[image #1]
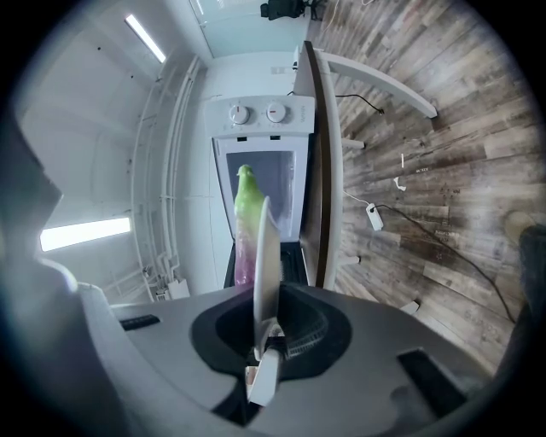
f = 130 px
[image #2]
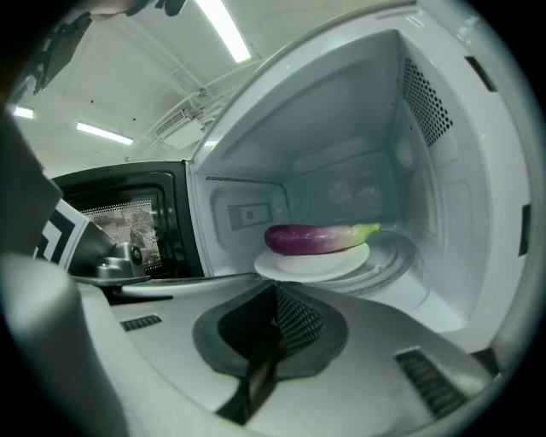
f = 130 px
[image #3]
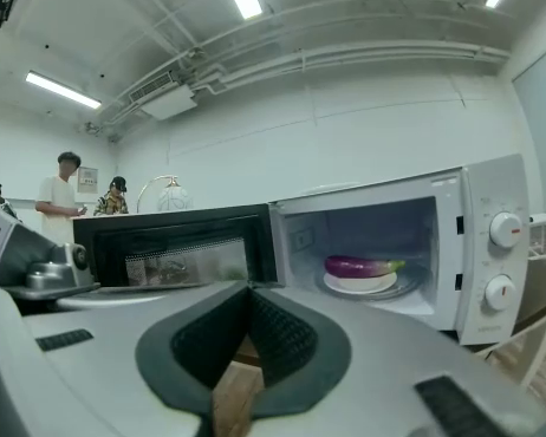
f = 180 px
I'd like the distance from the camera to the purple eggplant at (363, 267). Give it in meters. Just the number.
0.36
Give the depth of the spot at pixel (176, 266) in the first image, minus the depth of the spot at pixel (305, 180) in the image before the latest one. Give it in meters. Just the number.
1.81
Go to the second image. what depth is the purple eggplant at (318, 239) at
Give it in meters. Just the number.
0.15
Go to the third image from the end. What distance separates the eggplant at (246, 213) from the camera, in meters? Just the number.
0.10
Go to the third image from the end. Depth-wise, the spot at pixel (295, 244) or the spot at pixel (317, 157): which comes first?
spot at pixel (317, 157)
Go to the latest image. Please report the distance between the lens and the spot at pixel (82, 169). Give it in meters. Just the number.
2.44
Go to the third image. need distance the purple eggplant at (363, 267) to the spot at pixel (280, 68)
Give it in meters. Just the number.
2.57
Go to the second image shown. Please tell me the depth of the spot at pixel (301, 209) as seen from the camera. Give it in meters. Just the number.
0.36
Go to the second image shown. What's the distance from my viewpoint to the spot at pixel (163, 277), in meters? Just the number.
0.16
